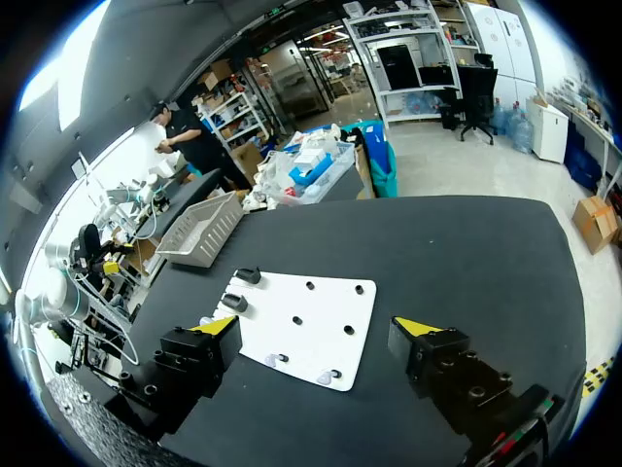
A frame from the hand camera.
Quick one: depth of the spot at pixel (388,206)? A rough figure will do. 38 cm from the camera.
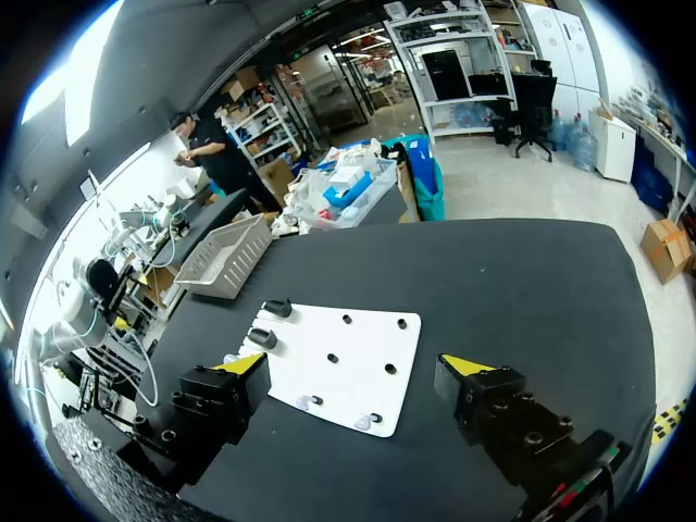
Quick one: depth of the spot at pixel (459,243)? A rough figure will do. 34 cm from the camera.
